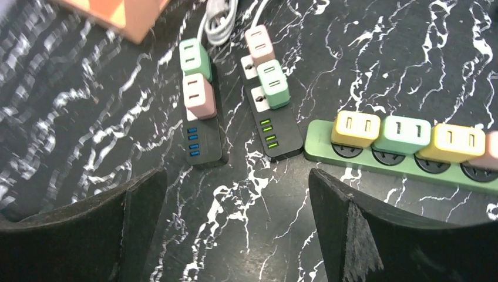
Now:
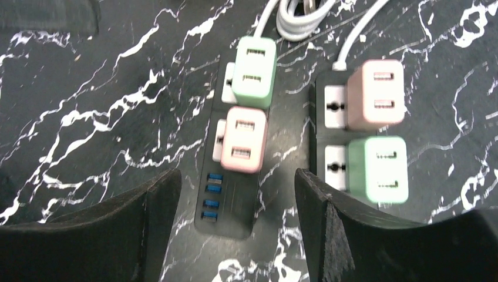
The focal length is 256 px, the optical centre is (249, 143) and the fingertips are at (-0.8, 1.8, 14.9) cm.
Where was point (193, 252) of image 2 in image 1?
[195, 189]
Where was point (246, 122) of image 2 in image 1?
[192, 81]
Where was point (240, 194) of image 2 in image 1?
[209, 134]
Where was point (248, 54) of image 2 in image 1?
[185, 49]
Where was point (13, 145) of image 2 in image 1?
[68, 166]
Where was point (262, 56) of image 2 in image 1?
[192, 47]
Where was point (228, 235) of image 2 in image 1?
[211, 165]
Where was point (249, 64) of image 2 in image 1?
[187, 53]
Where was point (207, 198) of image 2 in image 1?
[191, 144]
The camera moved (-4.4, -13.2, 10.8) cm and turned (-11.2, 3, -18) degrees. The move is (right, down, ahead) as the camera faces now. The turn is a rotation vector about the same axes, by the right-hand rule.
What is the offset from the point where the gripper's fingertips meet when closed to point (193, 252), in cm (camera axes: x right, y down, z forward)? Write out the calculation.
In image 1: (195, 189)
Lens distortion: small
With the camera's turn undone = (195, 189) rotated by (11.2, -3, 18) degrees = (178, 119)
Parallax in y = 119 − 252 = -133 px
Pixels from centre = 119 − 143 = -24 px
Depth = (focal length × move down − pixels from centre × move ahead) / parallax = (256 × (-13.2) − (-24) × 10.8) / (-133) = (-3379.2 − (-259.2)) / (-133) = -3120 / (-133) = 23.5 cm
Right of the camera = (x − centre x) × depth / focal length = (193 − 249) × 23.5 / 256 = -5.1 cm
Down from the camera = (y − centre y) × depth / focal length = (252 − 143) × 23.5 / 256 = 10.0 cm
Offset = (right, down, depth) − fingertips = (-5.1, 10.0, 23.5) − (-0.8, 1.8, 14.9) = (-4.3, 8.2, 8.6) cm
If I closed now, would that point be between the fingertips? no
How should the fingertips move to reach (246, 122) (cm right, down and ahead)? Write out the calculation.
In image 1: (192, 81)
Lens distortion: small
With the camera's turn undone = (192, 81) rotated by (11.2, -3, 18) degrees = (205, 6)
Parallax in y = 6 − 122 = -116 px
Pixels from centre = 6 − 143 = -137 px
Depth = (focal length × move down − pixels from centre × move ahead) / parallax = (256 × (-13.2) − (-137) × 10.8) / (-116) = (-3379.2 − (-1479.6)) / (-116) = -1899.6 / (-116) = 16.4 cm
Right of the camera = (x − centre x) × depth / focal length = (246 − 249) × 16.4 / 256 = -0.2 cm
Down from the camera = (y − centre y) × depth / focal length = (122 − 143) × 16.4 / 256 = -1.3 cm
Offset = (right, down, depth) − fingertips = (-0.2, -1.3, 16.4) − (-0.8, 1.8, 14.9) = (0.6, -3.1, 1.5) cm
If I closed now, would that point be between the fingertips? no
